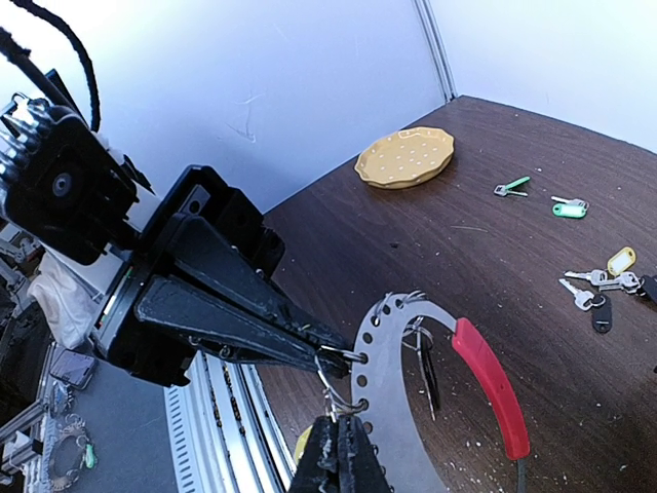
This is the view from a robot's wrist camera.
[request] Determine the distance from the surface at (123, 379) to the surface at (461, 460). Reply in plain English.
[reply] distance from the surface at (123, 379) to the surface at (461, 460) is roughly 21.7 inches
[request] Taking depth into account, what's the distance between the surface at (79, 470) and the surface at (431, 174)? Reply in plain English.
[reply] A string stretched from the surface at (79, 470) to the surface at (431, 174) would measure 31.1 inches.
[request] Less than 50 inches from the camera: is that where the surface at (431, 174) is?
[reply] yes
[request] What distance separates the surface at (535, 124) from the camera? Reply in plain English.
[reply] The surface at (535, 124) appears at a camera distance of 22.9 inches.
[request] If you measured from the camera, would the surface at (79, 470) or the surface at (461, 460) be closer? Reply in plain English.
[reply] Out of the surface at (79, 470) and the surface at (461, 460), closest to the camera is the surface at (461, 460).
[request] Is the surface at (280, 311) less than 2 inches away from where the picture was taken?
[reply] no
